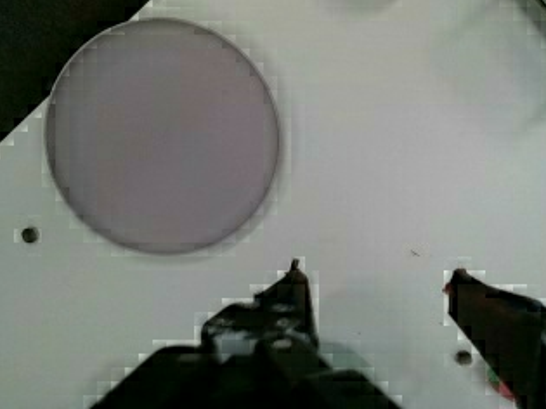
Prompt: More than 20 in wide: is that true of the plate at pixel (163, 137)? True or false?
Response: false

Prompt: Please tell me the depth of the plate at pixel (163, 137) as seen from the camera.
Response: 54.1 cm

